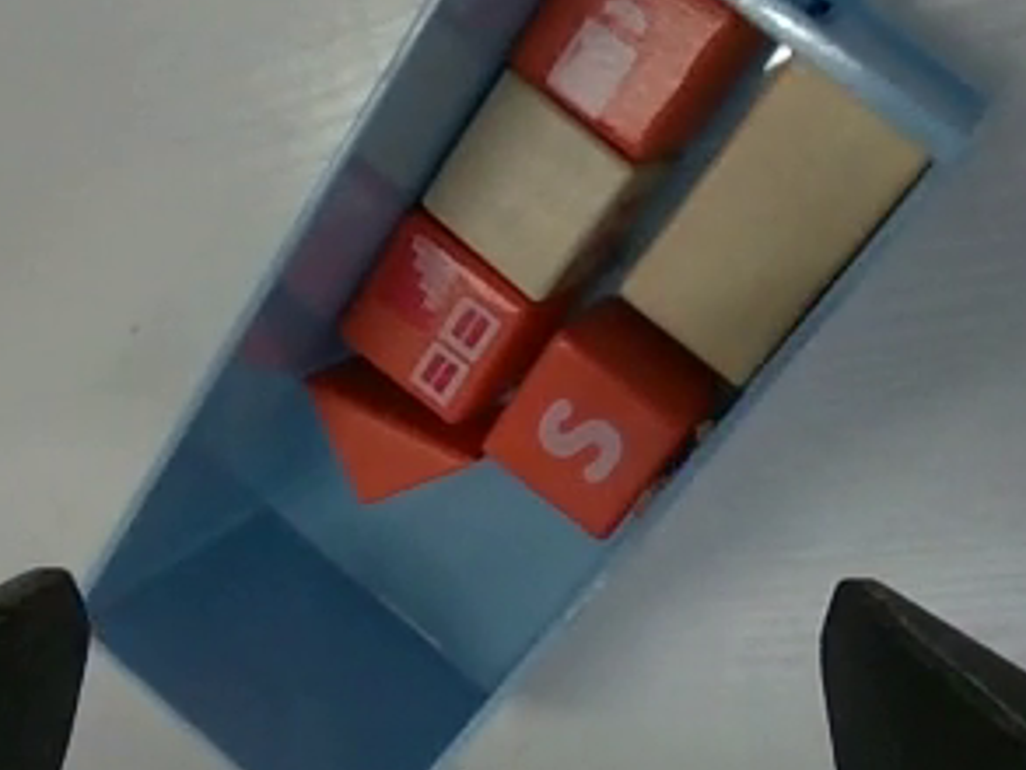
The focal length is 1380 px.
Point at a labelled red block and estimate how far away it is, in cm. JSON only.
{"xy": [614, 397], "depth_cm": 24.6}
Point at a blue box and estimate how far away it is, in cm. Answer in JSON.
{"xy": [334, 638], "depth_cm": 29.4}
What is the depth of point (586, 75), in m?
0.23
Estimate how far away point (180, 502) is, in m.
0.27
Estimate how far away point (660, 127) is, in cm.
23.3
